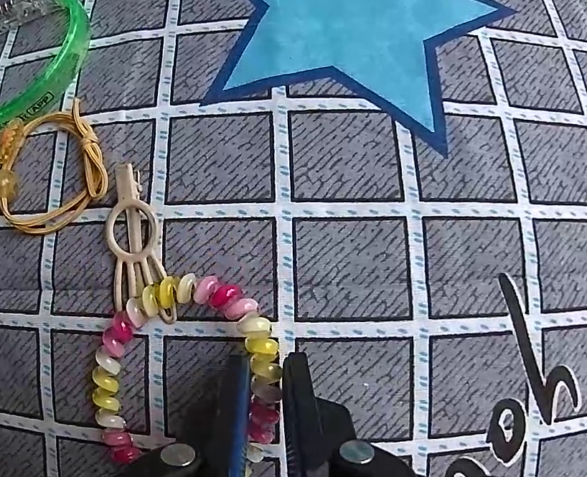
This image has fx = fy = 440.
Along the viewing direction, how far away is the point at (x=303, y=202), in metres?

0.146 metres

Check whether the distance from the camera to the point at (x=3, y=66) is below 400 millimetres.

yes

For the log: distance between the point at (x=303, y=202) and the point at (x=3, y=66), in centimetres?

15.7 centimetres

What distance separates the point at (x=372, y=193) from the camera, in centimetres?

14.7 centimetres

